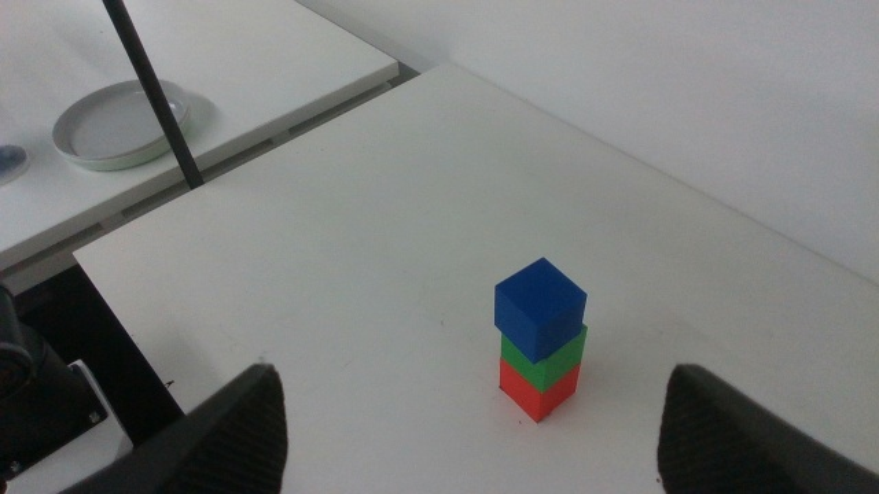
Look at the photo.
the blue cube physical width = 7.0 cm
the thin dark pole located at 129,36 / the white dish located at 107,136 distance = 31.4 cm
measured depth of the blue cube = 46.2 cm
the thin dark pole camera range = 58.3 cm
